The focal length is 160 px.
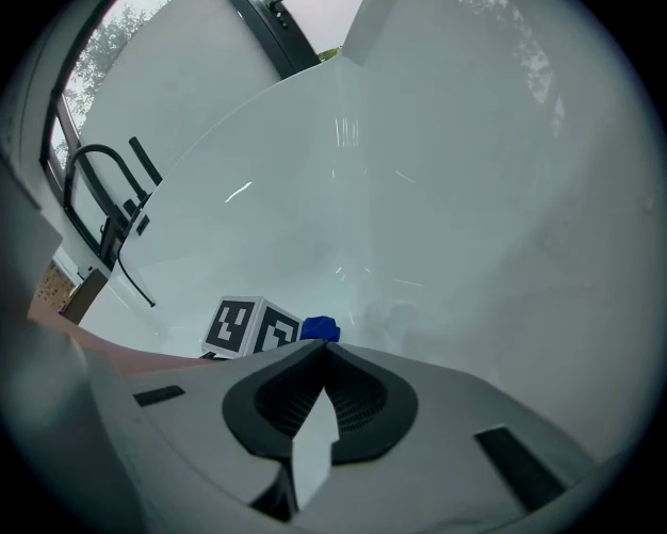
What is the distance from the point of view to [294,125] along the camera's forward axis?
235 mm

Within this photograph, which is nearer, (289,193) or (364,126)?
(364,126)

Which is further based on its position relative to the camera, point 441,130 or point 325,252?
point 325,252

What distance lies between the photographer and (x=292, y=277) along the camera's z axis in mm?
400

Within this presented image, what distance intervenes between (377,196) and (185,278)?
59.3cm

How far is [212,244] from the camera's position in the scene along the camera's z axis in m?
0.353

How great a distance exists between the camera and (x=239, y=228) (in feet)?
1.108

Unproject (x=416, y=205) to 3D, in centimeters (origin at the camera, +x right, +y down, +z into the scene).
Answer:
(16.0, -11.9, 27.9)

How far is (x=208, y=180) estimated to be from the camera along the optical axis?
0.273 meters

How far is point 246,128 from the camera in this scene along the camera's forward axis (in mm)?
228

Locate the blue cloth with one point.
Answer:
(321,328)

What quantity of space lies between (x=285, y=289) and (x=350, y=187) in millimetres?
295

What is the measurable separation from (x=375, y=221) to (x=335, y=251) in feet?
0.363

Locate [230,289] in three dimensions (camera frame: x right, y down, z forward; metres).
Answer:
(-0.304, 0.068, 0.426)

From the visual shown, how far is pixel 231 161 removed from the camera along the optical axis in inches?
10.24

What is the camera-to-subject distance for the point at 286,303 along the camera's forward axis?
42.5cm

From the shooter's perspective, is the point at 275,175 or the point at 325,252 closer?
the point at 275,175

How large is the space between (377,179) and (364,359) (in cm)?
29.9
